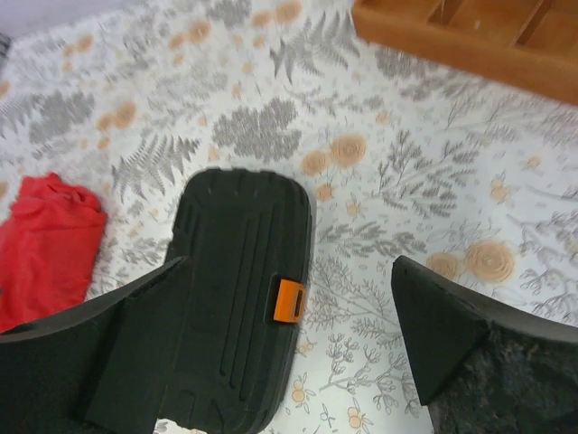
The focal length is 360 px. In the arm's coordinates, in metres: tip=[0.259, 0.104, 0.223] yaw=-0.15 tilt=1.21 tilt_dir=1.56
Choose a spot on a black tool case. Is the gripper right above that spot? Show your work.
Black tool case: at (241, 228)
Spot straight below the gripper: (372, 303)
Gap right in the image ≈ -0.108 m
Gap up in the image ≈ 0.068 m
Image right, in the arm's axes = (cos(yaw), sin(yaw)) = (cos(-0.15), sin(-0.15)) = (0.989, -0.149)
Image up, in the arm's axes = (-sin(yaw), cos(yaw)) = (0.149, 0.989)
Move = gap right · image right + gap up · image up = -0.108 · (0.989, -0.149) + 0.068 · (0.149, 0.989) = (-0.097, 0.083) m
Target = tip + move = (0.259, 0.104) + (-0.097, 0.083) = (0.162, 0.187) m
Length of the move = √((-0.097)² + 0.083²) = 0.128 m
Lined up (within 0.02 m)? 0.128 ≥ 0.02, so no
